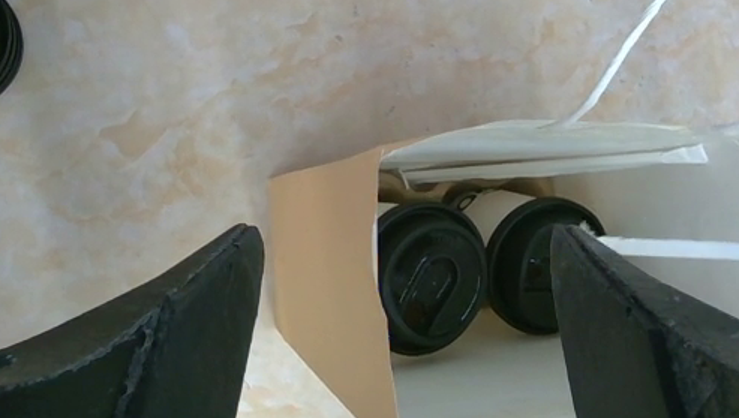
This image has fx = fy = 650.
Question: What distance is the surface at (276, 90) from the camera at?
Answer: 19.0 inches

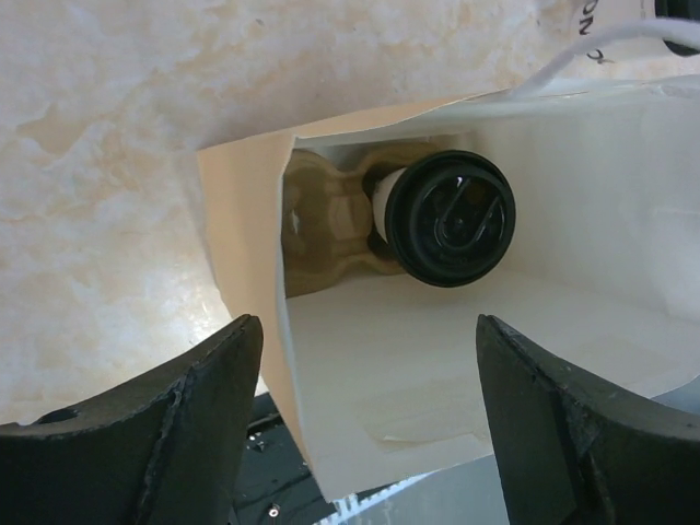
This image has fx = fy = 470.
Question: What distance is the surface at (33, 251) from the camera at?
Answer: 13.2 inches

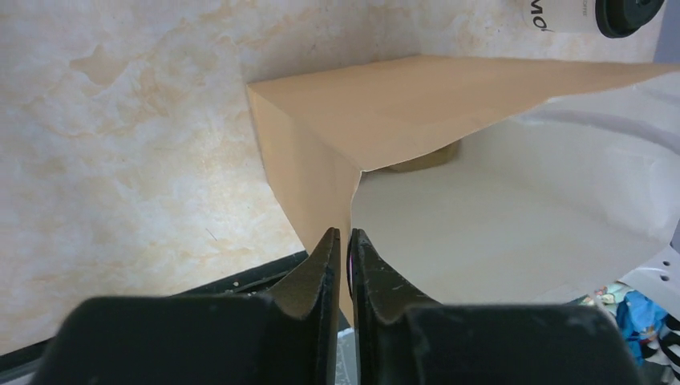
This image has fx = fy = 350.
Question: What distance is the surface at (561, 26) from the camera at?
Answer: 15.8 inches

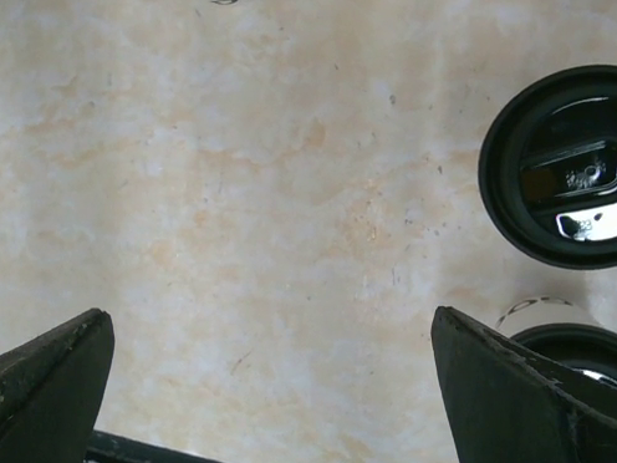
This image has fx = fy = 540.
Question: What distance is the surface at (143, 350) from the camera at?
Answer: 17.9 inches

